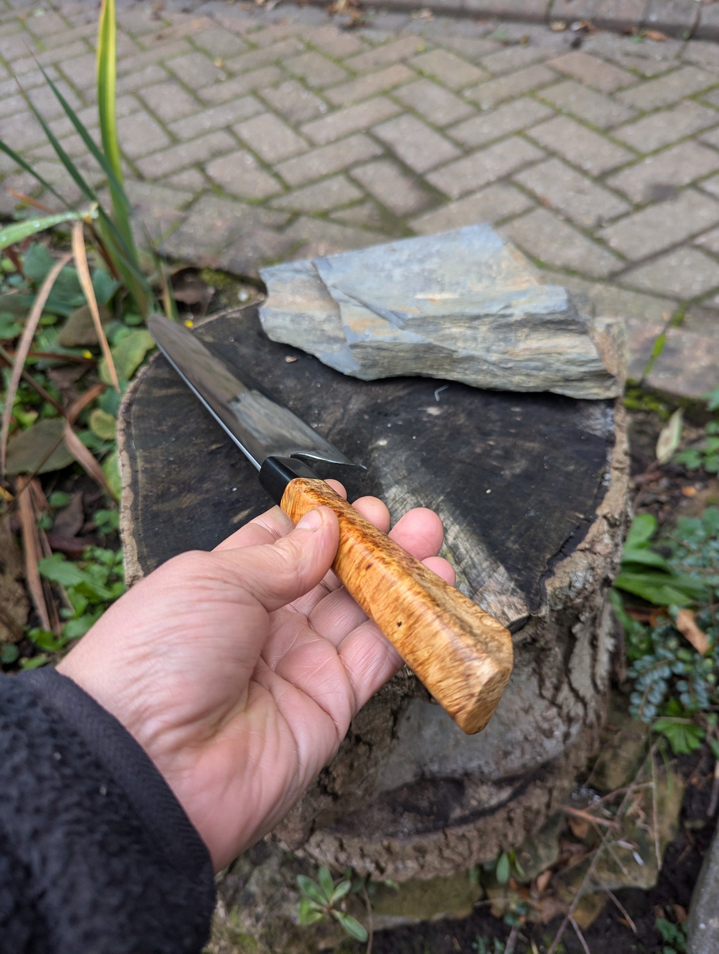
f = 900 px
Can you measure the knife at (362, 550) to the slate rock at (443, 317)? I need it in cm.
20.3 cm
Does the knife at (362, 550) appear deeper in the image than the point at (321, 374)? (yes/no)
no
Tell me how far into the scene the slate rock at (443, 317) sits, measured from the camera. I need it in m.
0.585 m
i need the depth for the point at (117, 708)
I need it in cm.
41.5 cm
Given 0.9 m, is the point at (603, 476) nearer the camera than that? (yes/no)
yes
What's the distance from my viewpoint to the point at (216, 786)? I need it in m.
0.425 m
